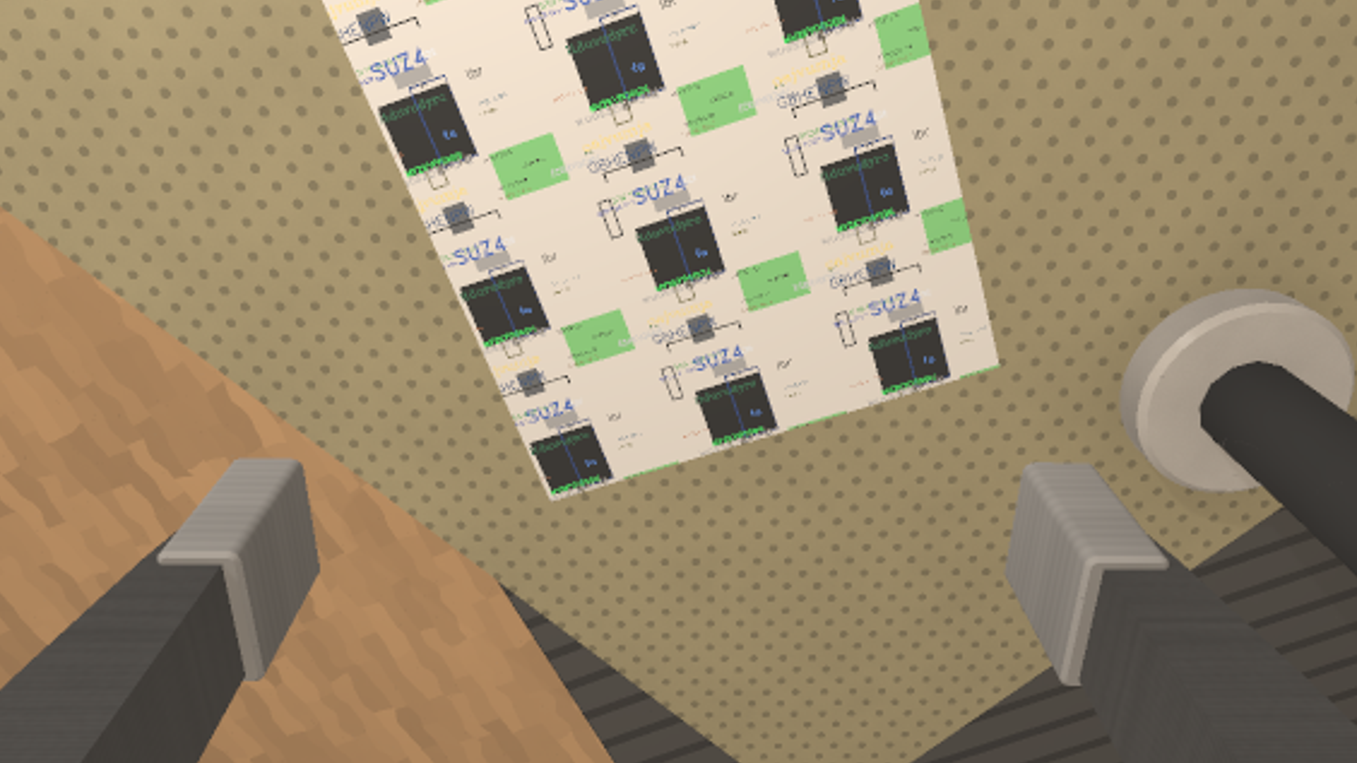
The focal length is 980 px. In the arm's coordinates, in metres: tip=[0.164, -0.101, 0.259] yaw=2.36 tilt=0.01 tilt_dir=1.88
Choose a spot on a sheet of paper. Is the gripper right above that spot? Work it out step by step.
Sheet of paper: at (646, 97)
Where the gripper would land: (657, 109)
Offset right in the picture ≈ -0.005 m
Offset up in the picture ≈ 0.004 m
Picture right, in the arm's axes = (cos(yaw), sin(yaw)) = (cos(2.36), sin(2.36)) = (-0.710, 0.704)
Picture up, in the arm's axes = (-sin(yaw), cos(yaw)) = (-0.704, -0.710)
Move = offset right × picture right + offset up × picture up = -0.005 × (-0.710, 0.704) + 0.004 × (-0.704, -0.710) = (0.001, -0.006) m
Goal = tip + move = (0.164, -0.101) + (0.001, -0.006) = (0.165, -0.107) m
Distance to move = √(0.001² + (-0.006)²) = 0.006 m
Lined up (within 0.02 m)? 0.006 < 0.02, so yes
